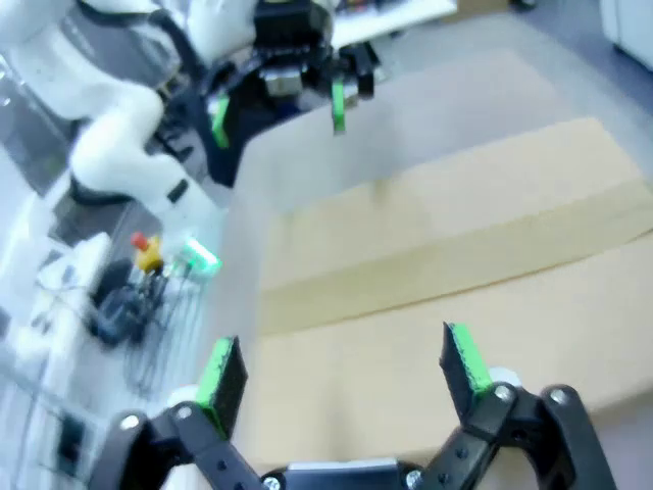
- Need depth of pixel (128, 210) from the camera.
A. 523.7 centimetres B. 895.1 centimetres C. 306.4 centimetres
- C
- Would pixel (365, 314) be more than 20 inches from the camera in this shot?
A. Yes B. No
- B
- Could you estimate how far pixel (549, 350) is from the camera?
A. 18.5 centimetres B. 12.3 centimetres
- A
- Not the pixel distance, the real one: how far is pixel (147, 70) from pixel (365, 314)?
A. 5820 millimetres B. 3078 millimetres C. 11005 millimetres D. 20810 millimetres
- A
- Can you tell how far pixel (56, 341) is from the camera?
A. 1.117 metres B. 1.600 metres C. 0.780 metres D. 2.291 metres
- C
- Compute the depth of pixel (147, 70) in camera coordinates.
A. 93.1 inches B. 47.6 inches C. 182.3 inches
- C
